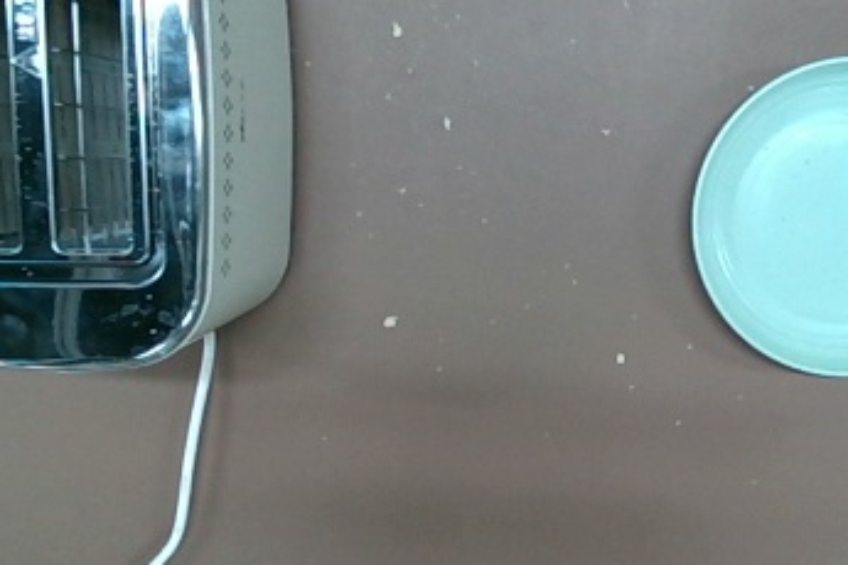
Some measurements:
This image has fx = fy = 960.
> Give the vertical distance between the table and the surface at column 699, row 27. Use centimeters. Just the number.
0.0
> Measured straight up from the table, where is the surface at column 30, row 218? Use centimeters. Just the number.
18.1
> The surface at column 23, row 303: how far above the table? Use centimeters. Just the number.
18.4
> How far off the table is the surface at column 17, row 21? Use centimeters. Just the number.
18.2
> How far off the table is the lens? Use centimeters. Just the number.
60.9
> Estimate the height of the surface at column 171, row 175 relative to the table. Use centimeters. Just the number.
18.1
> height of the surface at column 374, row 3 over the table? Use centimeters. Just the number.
0.0
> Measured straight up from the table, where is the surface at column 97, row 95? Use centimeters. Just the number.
14.8
